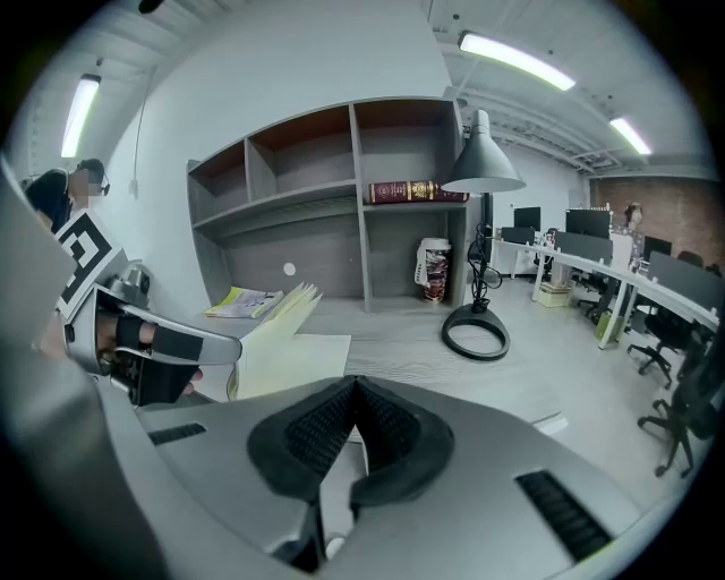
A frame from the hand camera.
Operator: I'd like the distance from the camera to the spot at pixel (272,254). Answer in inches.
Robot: The camera is separated from the spot at pixel (272,254) by 23.2 in.
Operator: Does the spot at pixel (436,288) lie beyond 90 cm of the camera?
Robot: No
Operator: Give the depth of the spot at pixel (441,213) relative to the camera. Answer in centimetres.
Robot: Measured from the camera, the spot at pixel (441,213) is 46.3 cm away.
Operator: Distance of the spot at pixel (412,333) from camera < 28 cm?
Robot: No
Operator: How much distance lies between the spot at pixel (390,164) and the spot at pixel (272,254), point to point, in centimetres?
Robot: The segment joining the spot at pixel (390,164) and the spot at pixel (272,254) has a length of 50.1 cm.
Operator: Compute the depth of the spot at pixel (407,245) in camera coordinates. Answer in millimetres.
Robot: The spot at pixel (407,245) sits 516 mm from the camera.
